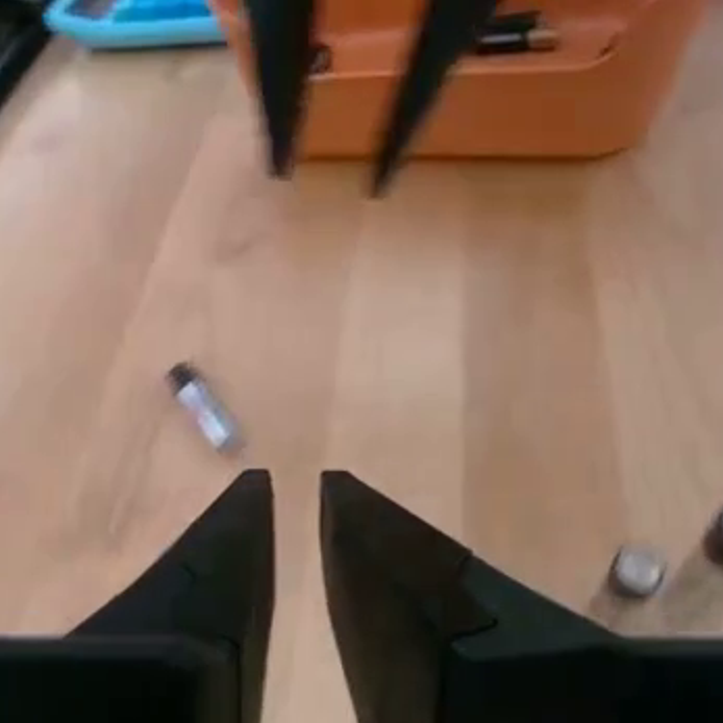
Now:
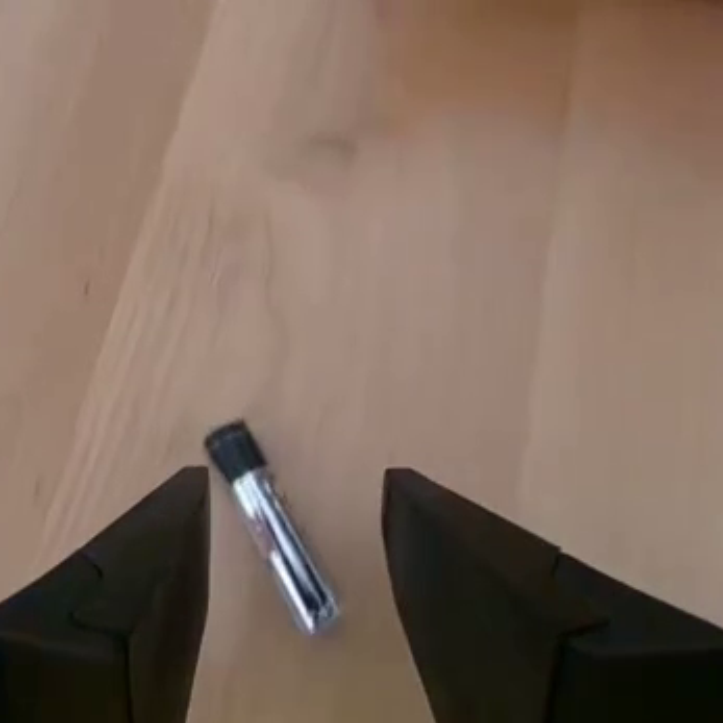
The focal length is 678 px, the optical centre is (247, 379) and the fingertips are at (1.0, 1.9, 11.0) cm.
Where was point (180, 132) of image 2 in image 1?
[163, 247]
